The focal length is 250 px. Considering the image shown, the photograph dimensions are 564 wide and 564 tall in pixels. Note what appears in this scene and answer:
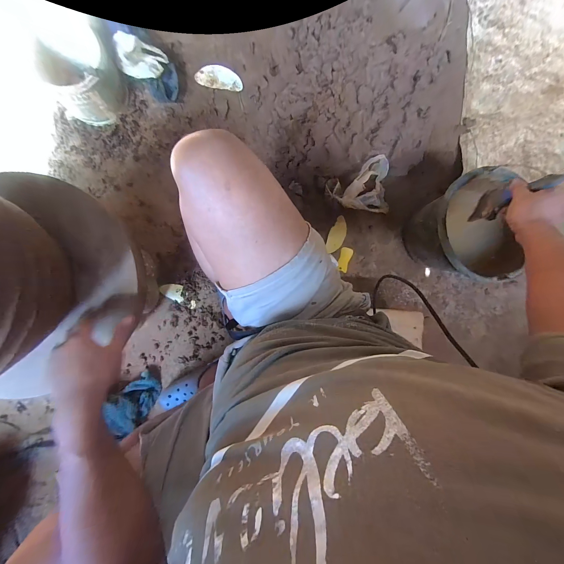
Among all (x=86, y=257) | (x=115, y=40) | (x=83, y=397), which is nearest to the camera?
(x=83, y=397)

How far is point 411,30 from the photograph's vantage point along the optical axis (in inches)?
27.14

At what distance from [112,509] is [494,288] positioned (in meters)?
1.080

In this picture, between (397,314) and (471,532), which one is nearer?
(471,532)

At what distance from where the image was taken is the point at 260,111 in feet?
2.454

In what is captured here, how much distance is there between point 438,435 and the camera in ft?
0.502

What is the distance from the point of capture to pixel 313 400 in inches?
8.76

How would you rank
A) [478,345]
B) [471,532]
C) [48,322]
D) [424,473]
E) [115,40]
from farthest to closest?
[478,345]
[115,40]
[48,322]
[424,473]
[471,532]

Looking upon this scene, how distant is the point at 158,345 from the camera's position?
0.723 meters

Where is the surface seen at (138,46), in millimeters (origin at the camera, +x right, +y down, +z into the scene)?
(-358, -588, 620)

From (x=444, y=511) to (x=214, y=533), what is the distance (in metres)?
0.156

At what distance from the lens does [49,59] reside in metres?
0.625

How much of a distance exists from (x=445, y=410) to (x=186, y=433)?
418mm

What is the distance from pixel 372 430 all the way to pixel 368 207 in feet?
2.270

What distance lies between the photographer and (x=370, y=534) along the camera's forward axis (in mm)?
132

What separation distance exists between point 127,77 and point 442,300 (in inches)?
44.86

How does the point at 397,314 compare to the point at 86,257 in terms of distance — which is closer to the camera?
the point at 86,257

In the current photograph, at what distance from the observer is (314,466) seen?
0.177 meters

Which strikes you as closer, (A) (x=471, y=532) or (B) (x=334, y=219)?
(A) (x=471, y=532)

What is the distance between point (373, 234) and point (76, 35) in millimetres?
974

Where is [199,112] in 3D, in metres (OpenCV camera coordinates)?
(-0.240, -0.496, 0.725)

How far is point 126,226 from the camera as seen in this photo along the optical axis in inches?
27.74

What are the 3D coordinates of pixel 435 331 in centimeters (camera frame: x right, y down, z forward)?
(48.6, 15.8, 78.5)
